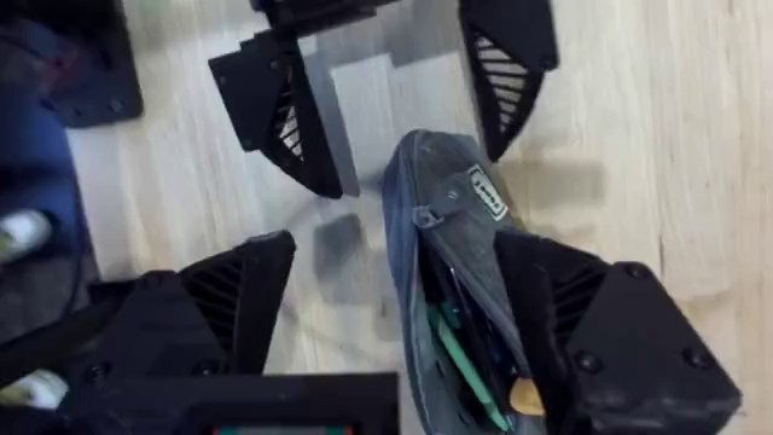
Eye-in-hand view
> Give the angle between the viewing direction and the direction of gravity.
11°
